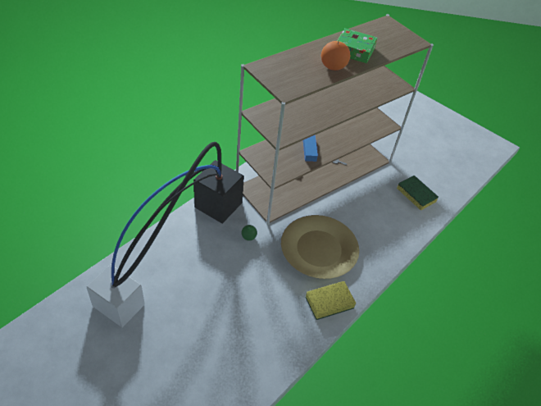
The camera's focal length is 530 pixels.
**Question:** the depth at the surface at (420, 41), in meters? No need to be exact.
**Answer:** 1.4

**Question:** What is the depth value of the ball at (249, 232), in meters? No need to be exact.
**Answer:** 1.4

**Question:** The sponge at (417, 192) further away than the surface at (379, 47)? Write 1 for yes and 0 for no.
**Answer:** 1

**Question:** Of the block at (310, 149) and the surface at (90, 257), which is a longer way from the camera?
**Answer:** surface at (90, 257)

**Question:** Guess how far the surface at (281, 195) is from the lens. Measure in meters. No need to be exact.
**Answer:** 1.5

